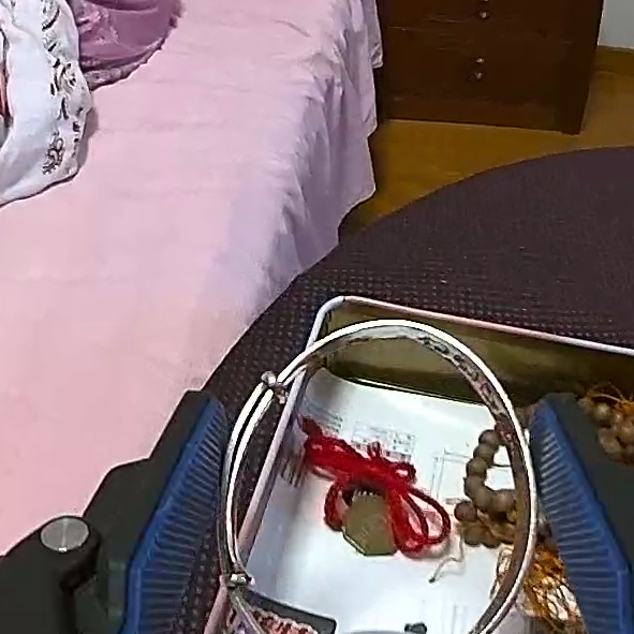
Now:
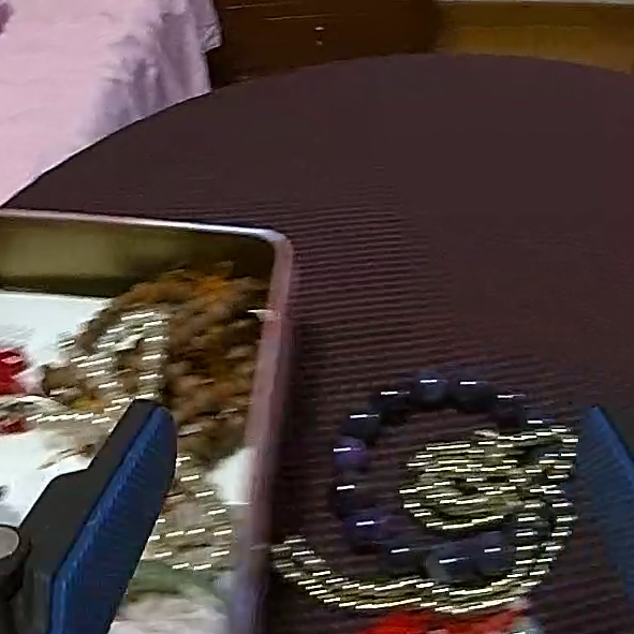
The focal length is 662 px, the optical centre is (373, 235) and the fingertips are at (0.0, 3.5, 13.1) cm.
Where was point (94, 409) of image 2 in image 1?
[505, 534]
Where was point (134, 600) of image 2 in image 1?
out of view
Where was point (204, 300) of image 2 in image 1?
[623, 423]
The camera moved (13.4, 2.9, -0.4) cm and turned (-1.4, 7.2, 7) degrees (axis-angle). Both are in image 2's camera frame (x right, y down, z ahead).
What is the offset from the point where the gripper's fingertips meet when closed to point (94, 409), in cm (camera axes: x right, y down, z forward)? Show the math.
In image 1: (505, 534)
Lens distortion: too large to triangulate
Estimated depth ≈ 20.1 cm
Right of the camera ≈ -9.3 cm
Down from the camera ≈ 5.8 cm
From the fingertips = (right, down, depth) − fingertips = (-9.3, 5.8, 20.1) − (0.0, 3.5, 13.1) = (-9.3, 2.3, 7.0) cm
Between the fingers? no
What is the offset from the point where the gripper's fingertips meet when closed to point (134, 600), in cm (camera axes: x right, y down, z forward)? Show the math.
In image 1: out of view, so can't triangulate
Estimated depth ≈ 16.9 cm
Right of the camera ≈ -7.2 cm
Down from the camera ≈ 11.0 cm
From the fingertips = (right, down, depth) − fingertips = (-7.2, 11.0, 16.9) − (0.0, 3.5, 13.1) = (-7.2, 7.5, 3.8) cm
Between the fingers? no
